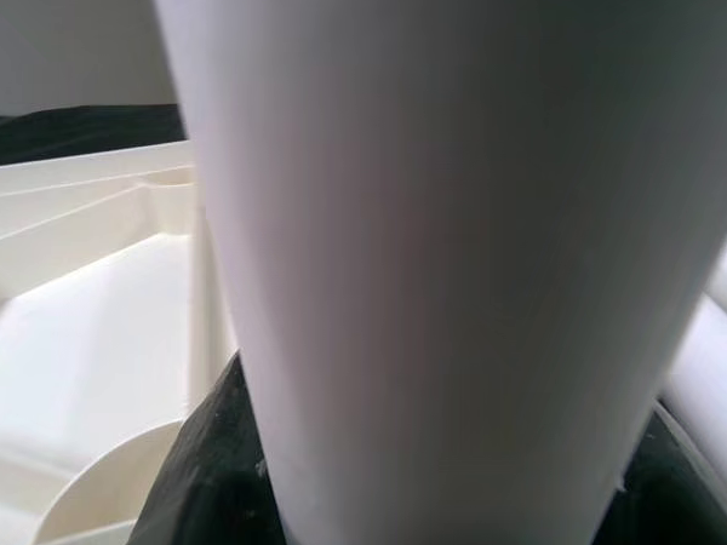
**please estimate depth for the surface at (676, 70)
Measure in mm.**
41 mm

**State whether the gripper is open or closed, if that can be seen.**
No gripper fingers can be clearly made out, so it can't be told whether it is open or closed.

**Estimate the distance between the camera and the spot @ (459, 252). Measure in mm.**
47 mm

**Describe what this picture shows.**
A large, blurry, pale tapered object fills the middle of the view, with white molded parts to the left, another pale object at the right edge, and dark material behind.

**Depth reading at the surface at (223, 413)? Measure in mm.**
64 mm

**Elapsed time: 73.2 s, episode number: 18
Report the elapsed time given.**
73.2 s

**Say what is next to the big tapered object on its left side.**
A white molded piece with raised edges is to the left of the tapered object.

